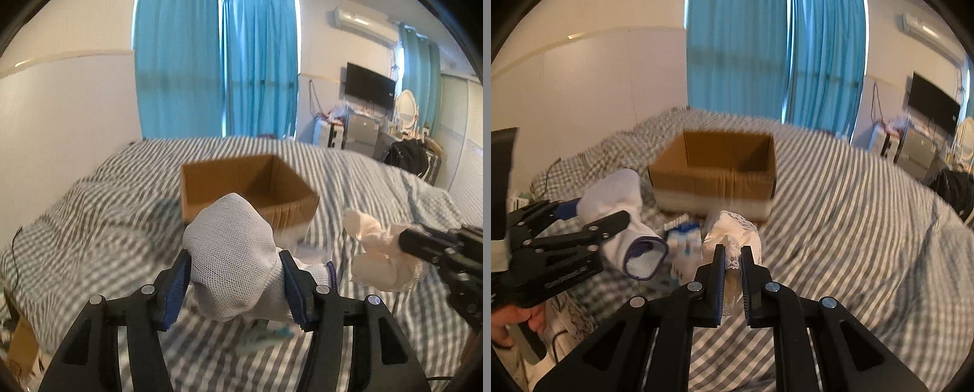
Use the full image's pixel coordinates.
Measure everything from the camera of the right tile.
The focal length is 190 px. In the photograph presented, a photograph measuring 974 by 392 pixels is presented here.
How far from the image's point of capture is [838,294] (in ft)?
0.692

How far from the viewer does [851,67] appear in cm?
134.8

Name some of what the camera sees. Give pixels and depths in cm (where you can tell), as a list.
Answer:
- cream lace-edged cloth (733, 232)
- blue-and-white pack (684, 238): 25.7 cm
- sock (618, 205): 14.1 cm
- grey-and-white checked bed cover (837, 217): 31.5 cm
- box (714, 172)

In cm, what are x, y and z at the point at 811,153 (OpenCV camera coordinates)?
(23.8, -14.8, 51.4)

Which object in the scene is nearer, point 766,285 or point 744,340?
point 766,285

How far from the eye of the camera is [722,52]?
3.126 feet

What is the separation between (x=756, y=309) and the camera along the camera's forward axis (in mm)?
65

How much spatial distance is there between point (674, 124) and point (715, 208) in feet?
1.812

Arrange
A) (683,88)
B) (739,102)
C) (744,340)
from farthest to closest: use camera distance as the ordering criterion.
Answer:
(739,102) > (683,88) > (744,340)

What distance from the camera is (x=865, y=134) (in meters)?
1.607

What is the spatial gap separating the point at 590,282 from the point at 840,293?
0.367 metres

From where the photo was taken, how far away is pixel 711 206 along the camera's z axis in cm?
31.1

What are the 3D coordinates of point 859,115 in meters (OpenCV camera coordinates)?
(1.411, -0.972, 1.555)

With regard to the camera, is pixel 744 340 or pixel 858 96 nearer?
pixel 744 340

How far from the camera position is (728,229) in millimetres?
133

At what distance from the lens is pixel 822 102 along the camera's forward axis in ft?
5.981

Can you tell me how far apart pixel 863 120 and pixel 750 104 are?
4.236 ft

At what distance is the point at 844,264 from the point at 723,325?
0.197 meters
